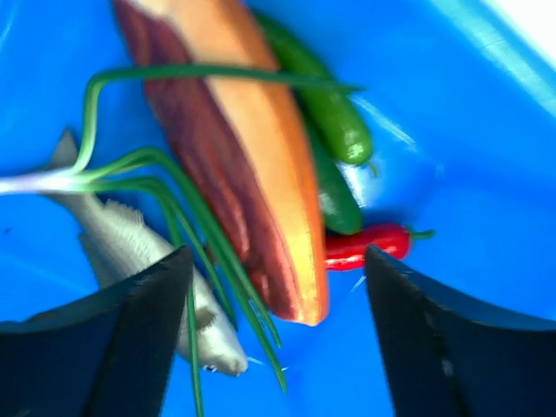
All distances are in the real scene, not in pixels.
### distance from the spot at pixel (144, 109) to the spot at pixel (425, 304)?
20.8 cm

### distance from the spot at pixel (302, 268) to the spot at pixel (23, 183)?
18.8 cm

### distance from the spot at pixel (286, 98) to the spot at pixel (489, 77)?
9.3 cm

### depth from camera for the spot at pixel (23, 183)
21.9 cm

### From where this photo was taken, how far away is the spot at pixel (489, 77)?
14.9 cm

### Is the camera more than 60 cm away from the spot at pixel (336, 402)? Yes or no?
No

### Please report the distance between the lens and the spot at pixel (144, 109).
22.5 cm

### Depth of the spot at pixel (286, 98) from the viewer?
17.3 cm

